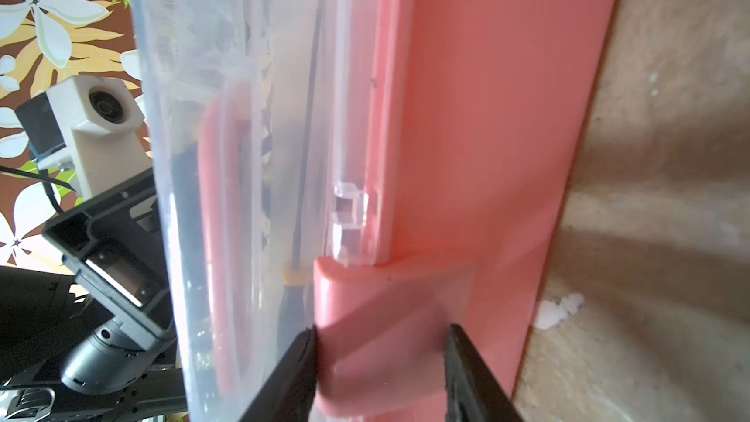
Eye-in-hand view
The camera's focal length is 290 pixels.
[INFO] up/down move to align with the pink latch at column 388, row 307 (tool frame) (cm; positive means down): -2.0
[INFO] hand lateral shift for the pink latch at column 388, row 307 (cm; count left as positive): -0.4
